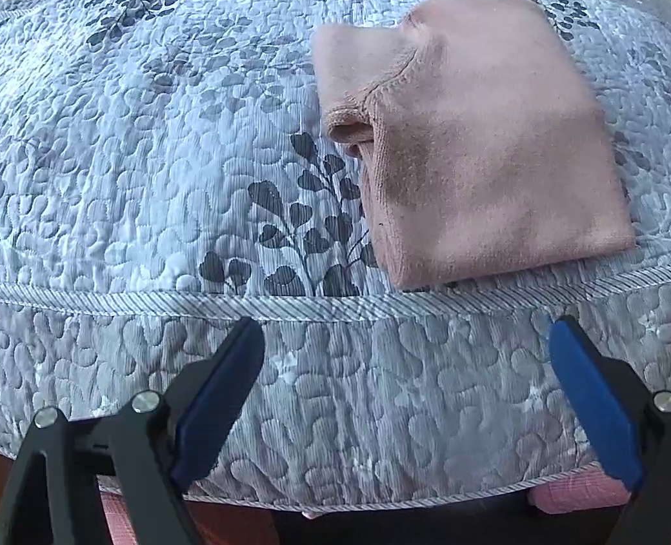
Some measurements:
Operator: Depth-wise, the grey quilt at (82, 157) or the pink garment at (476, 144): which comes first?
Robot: Closer: the pink garment
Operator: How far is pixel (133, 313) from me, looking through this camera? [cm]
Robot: It's 26.2 centimetres away.
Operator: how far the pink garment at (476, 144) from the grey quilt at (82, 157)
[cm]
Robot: I get 34.5 centimetres.
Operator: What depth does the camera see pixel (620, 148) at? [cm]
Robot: Close to 30.9 centimetres.
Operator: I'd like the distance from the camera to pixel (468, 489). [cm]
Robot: Roughly 25.1 centimetres.
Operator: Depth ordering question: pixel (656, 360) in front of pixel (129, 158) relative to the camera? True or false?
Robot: true
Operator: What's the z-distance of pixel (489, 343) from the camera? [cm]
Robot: Maybe 26.4 centimetres.
